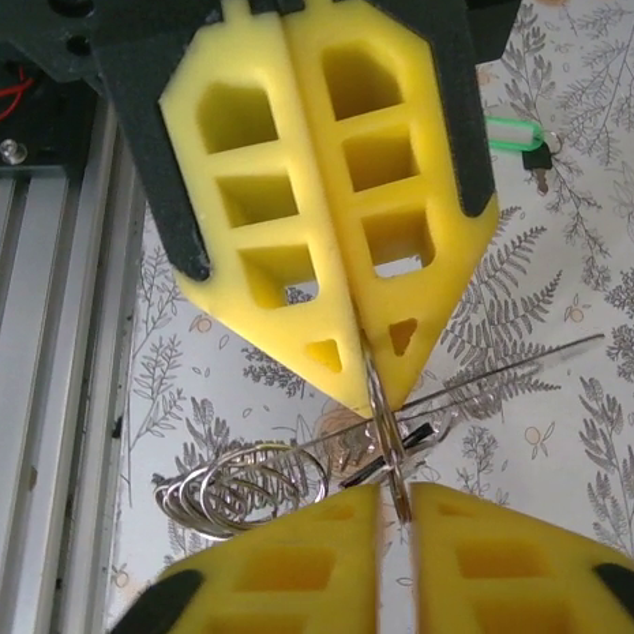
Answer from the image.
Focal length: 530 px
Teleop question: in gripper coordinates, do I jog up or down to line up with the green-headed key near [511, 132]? Up
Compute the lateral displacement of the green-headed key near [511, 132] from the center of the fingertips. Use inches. 3.1 in to the right
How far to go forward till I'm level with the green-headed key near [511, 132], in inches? Approximately 11.0 in
